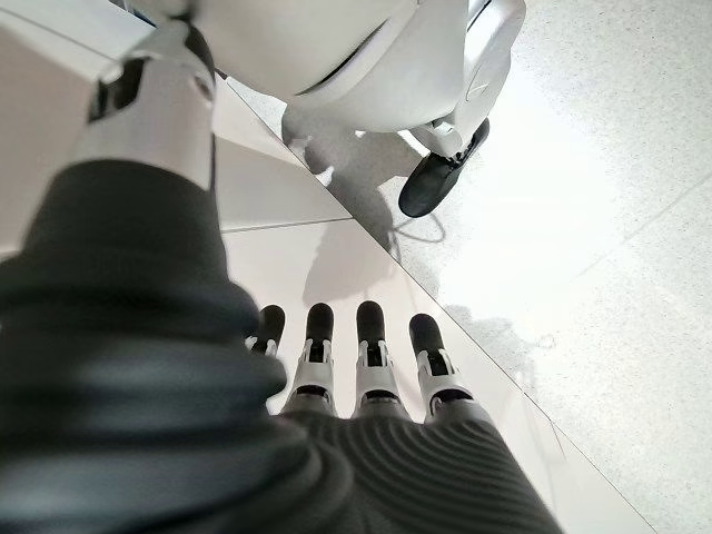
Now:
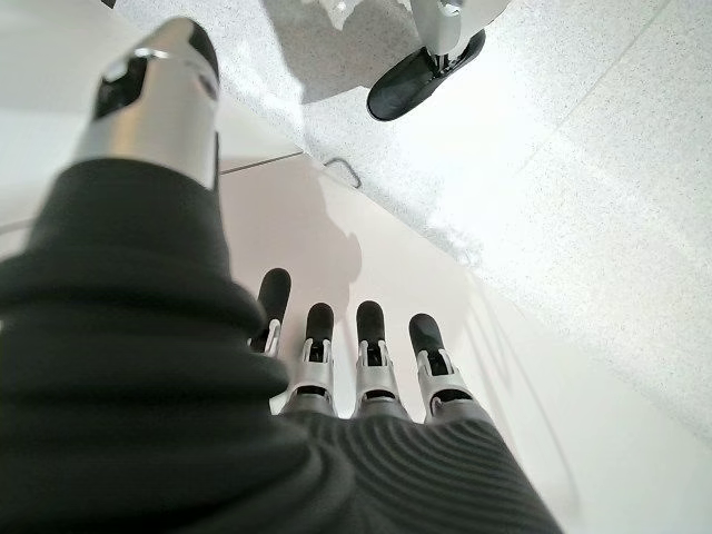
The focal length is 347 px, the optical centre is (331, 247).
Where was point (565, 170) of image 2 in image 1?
[631, 287]
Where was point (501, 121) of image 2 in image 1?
[560, 223]
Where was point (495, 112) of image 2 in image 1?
[555, 213]
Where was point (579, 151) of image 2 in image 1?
[649, 270]
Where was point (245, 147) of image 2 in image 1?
[290, 209]
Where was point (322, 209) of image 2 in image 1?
[345, 277]
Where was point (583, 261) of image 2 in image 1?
[645, 394]
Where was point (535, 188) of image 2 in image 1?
[594, 299]
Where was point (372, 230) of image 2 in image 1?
[394, 307]
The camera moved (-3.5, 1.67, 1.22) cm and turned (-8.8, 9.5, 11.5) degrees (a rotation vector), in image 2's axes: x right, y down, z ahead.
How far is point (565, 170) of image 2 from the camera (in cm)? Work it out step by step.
Match in image 1: (631, 287)
Lens distortion: too large to triangulate
Depth by eye ≈ 56.9 cm
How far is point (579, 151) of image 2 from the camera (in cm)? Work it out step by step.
Match in image 1: (649, 270)
Lens distortion: too large to triangulate
Depth by eye ≈ 56.0 cm
